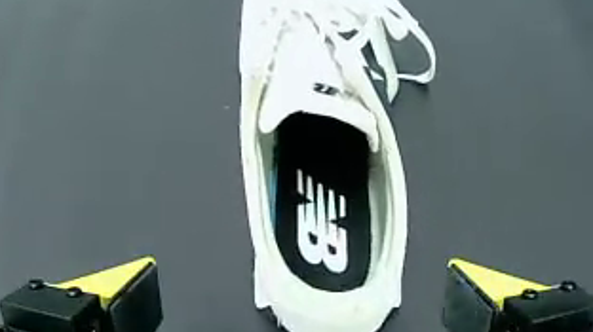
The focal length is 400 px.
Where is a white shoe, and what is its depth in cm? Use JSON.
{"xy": [318, 139], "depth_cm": 24.1}
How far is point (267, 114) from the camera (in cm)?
17.6
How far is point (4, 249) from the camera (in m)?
0.259
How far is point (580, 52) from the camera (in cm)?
29.8
